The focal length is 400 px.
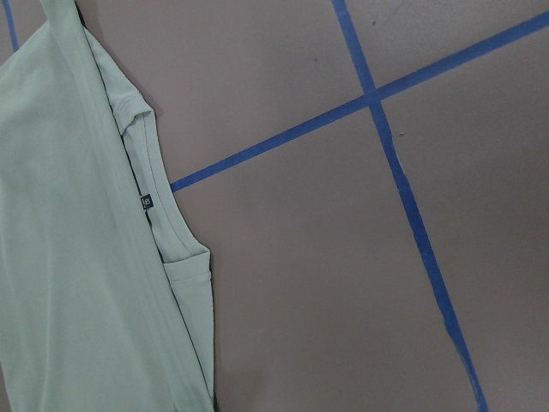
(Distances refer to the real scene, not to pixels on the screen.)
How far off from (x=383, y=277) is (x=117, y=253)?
281 mm

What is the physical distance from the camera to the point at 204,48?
0.392m

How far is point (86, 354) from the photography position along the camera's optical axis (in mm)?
443

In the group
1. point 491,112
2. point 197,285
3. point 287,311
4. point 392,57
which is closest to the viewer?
point 491,112

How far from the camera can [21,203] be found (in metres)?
0.496

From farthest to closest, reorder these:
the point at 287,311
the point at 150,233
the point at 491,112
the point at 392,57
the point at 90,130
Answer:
the point at 90,130, the point at 150,233, the point at 287,311, the point at 392,57, the point at 491,112

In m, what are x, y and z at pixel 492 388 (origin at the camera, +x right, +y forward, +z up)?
(0.157, 0.286, -0.133)

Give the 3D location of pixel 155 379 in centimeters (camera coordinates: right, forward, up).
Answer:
(-12.2, 40.4, -17.9)

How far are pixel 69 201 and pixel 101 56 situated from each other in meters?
0.169

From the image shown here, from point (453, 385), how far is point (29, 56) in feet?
1.915

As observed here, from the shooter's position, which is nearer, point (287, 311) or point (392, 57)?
point (392, 57)

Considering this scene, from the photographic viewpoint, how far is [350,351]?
0.328m

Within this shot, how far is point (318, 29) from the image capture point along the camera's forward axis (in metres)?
0.345

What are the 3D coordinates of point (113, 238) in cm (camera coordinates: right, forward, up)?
(-17.7, 43.3, -3.7)

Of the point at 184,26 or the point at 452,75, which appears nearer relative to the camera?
the point at 452,75

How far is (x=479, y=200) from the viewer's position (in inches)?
11.49

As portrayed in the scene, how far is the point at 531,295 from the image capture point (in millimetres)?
278

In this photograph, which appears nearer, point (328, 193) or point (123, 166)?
point (328, 193)

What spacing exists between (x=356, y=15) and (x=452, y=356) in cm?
28.2

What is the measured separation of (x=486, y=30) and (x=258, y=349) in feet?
1.050

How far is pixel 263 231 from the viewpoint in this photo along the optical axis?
1.185 ft

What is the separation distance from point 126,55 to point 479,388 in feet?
1.495

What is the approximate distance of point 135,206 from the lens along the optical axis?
1.375ft
